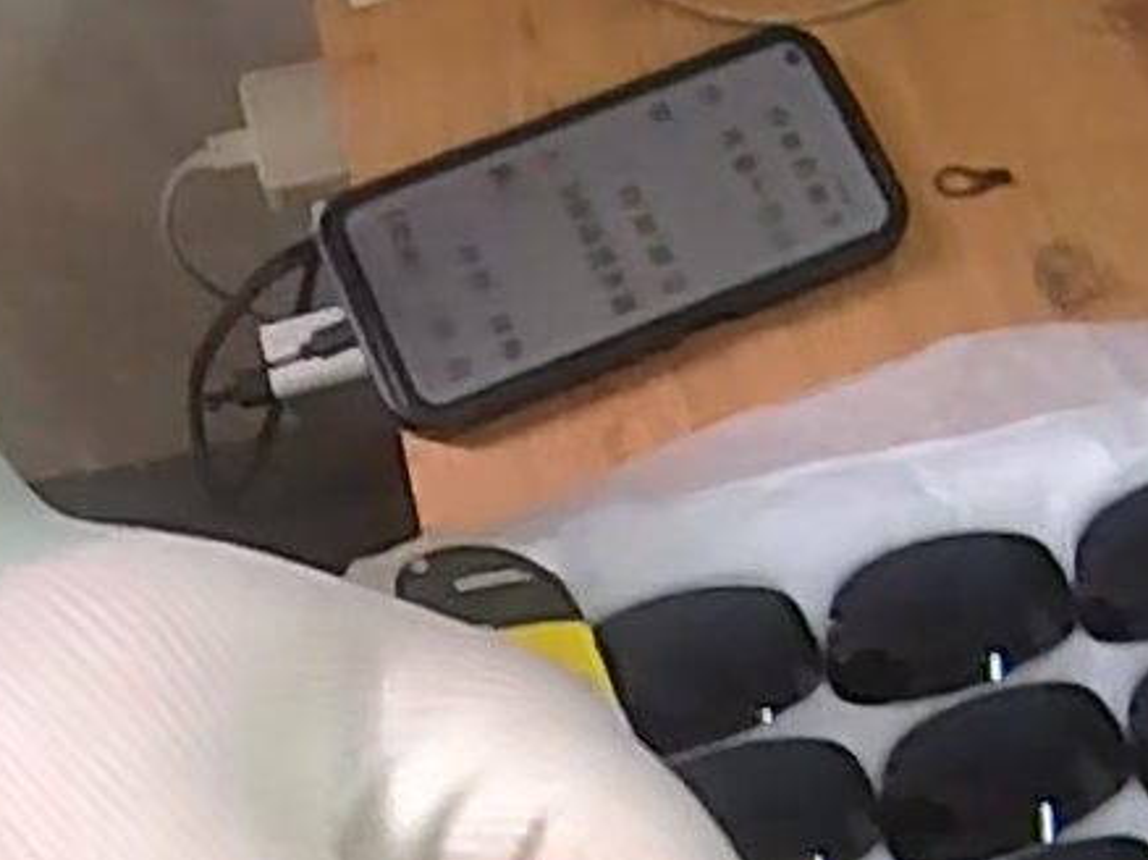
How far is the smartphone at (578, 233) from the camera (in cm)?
52.4
